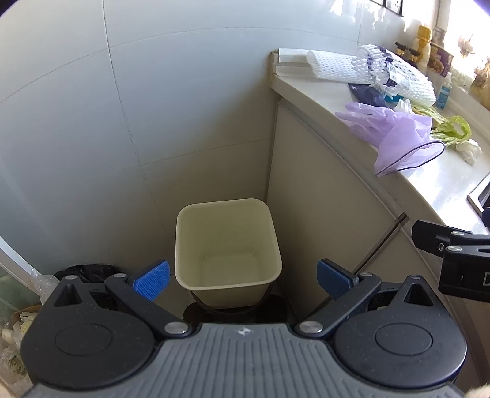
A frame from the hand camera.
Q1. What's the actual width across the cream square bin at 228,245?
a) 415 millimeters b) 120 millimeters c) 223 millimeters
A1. c) 223 millimeters

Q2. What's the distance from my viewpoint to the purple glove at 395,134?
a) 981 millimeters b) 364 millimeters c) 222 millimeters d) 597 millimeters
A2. c) 222 millimeters

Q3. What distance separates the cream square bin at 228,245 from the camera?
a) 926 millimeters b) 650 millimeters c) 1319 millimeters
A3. b) 650 millimeters

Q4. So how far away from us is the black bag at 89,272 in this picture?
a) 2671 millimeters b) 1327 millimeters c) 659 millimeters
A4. c) 659 millimeters

